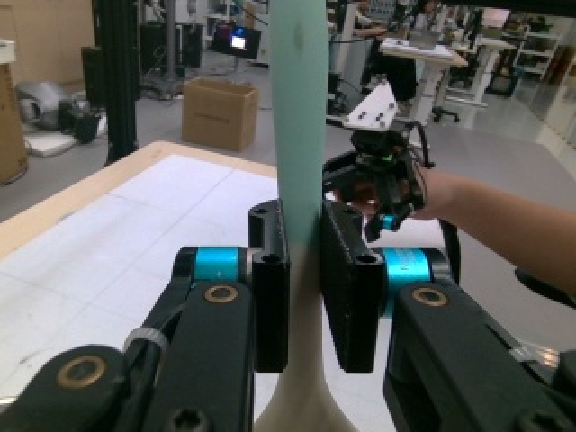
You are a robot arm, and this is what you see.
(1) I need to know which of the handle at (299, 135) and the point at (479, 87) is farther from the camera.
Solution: point at (479, 87)
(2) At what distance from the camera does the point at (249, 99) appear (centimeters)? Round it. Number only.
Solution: 238
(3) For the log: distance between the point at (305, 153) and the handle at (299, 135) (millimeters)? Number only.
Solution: 4
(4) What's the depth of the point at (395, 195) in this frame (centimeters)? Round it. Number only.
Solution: 41
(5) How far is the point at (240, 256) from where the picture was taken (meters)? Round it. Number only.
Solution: 0.08
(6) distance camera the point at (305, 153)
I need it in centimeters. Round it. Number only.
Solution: 9
